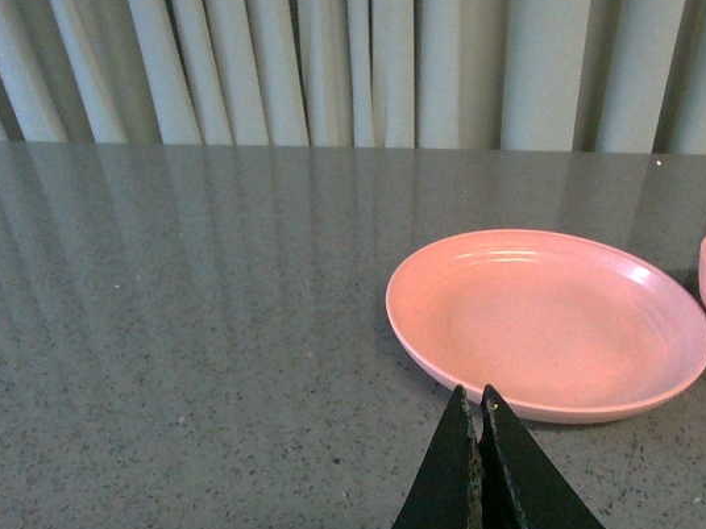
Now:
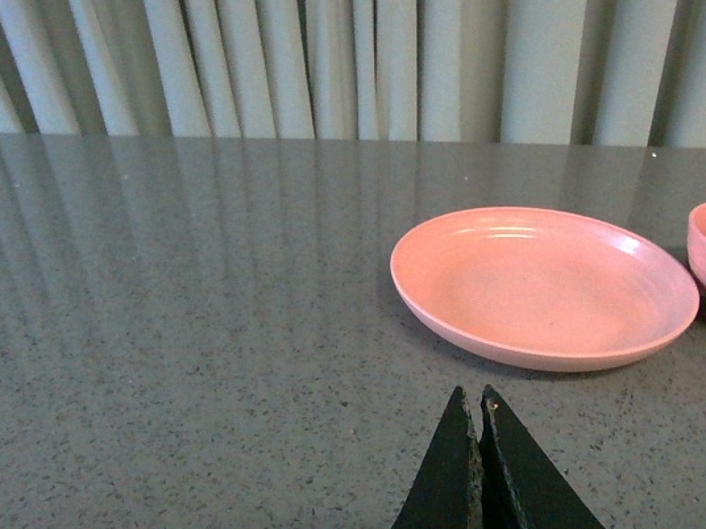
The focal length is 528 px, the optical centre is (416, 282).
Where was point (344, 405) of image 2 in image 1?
[336, 463]
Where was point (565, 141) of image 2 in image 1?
[567, 148]
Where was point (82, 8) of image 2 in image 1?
[65, 11]
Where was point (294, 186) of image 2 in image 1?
[287, 200]
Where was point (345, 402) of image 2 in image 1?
[337, 458]
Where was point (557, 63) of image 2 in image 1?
[559, 68]
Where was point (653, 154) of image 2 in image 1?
[658, 162]
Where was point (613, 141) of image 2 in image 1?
[616, 148]
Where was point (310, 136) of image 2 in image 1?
[304, 143]
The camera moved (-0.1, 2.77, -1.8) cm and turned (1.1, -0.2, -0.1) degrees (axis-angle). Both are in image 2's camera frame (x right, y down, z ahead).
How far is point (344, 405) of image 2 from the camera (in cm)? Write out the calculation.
Match in image 1: (336, 463)
Lens distortion: small
Without the rotation = (336, 463) rotated by (-1.1, 0.2, 0.1) degrees = (337, 474)
Shift in y = 474 − 405 = 69 px
Pixels from centre = 474 − 282 = 192 px
Depth = (focal length × move down − pixels from centre × move ahead) ÷ shift = (528 × 2.77 − 192 × (-1.8)) ÷ 69 = (1462.56 − (-345.6)) ÷ 69 = 1808.16 ÷ 69 = 26.2 cm
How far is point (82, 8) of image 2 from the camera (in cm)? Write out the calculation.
Match in image 1: (65, 11)
Lens distortion: small
Without the rotation = (65, 11) rotated by (-1.1, 0.2, 0.1) degrees = (71, 24)
Shift in y = 24 − 8 = 16 px
Pixels from centre = 24 − 282 = -258 px
Depth = (focal length × move down − pixels from centre × move ahead) ÷ shift = (528 × 2.77 − (-258) × (-1.8)) ÷ 16 = (1462.56 − 464.4) ÷ 16 = 998.16 ÷ 16 = 62.4 cm
